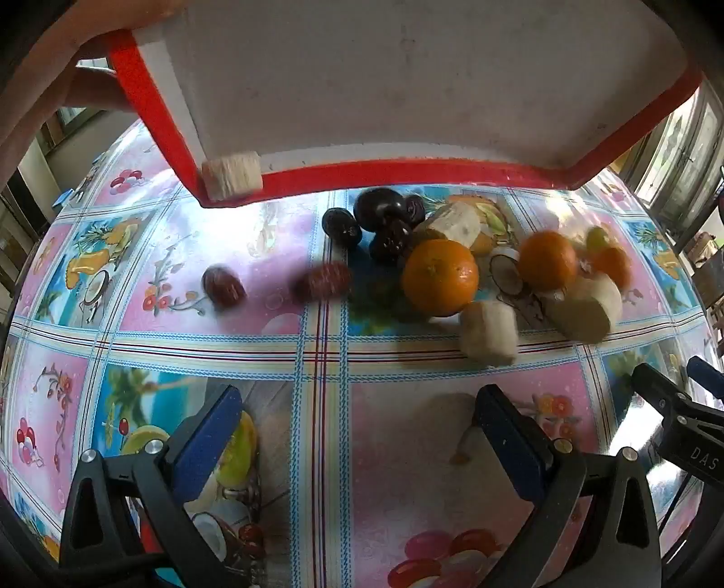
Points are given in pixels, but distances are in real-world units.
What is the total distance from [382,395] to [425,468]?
37 millimetres

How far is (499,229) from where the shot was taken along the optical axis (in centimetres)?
17.2

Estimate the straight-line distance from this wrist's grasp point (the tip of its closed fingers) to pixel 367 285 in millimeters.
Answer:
48

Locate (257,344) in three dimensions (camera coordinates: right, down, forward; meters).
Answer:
(-0.048, 0.019, 0.126)

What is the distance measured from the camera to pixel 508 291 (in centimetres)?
14.3

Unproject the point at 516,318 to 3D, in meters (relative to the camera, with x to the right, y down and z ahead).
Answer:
(0.085, 0.007, 0.134)

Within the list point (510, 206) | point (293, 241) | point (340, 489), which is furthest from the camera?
point (510, 206)

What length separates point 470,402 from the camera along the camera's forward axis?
0.364 ft

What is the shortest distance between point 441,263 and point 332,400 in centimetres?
7.4

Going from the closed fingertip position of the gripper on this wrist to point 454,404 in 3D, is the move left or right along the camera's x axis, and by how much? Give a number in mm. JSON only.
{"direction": "right", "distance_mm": 42}

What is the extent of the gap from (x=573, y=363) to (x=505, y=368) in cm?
4.7

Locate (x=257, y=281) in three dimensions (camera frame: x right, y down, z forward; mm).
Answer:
(-56, -14, 146)

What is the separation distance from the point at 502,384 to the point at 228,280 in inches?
5.87

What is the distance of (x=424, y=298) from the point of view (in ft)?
0.387

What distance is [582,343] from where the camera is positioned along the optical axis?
0.123 meters

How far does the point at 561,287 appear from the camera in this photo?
0.391ft

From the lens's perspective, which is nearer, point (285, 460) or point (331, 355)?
point (285, 460)

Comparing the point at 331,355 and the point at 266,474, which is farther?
the point at 331,355

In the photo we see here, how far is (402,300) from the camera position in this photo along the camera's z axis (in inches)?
5.51

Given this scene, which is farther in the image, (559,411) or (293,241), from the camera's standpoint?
(293,241)

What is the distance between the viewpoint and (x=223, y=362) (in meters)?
0.121

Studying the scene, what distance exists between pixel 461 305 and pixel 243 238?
5.37 inches

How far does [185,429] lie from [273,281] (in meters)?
0.093

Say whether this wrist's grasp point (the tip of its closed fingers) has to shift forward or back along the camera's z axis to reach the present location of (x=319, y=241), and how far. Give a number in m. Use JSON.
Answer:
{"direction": "forward", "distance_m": 0.032}

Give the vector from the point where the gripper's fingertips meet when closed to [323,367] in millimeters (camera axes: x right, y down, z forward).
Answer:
(-15, -8, -10)

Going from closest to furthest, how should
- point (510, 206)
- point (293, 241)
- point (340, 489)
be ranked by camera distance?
1. point (340, 489)
2. point (293, 241)
3. point (510, 206)

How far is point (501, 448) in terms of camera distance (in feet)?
0.267
